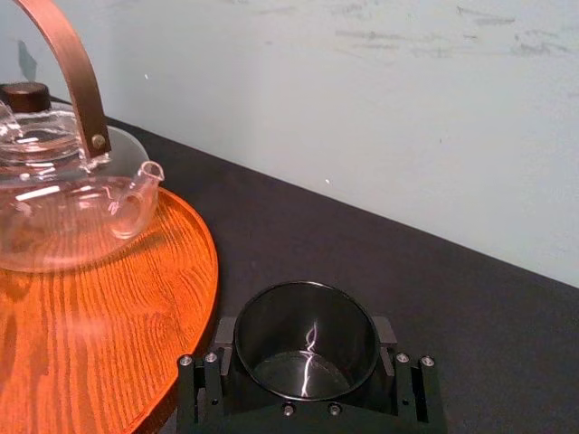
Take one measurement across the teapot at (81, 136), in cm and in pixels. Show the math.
Physical span ≈ 14.7 cm
Edge pixels: (81, 45), (81, 264)
Span in the image = 264 - 45 = 219 px
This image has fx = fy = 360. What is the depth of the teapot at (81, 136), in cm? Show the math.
Depth = focal length * physical span / span in the image = 360 * 14.7 / 219 = 24.2 cm
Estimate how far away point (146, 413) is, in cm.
17.1
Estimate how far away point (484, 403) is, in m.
0.202
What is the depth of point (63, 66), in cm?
20.5
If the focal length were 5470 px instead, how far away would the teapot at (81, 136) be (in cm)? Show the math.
Depth = focal length * physical span / span in the image = 5470 * 14.7 / 219 = 367.2 cm
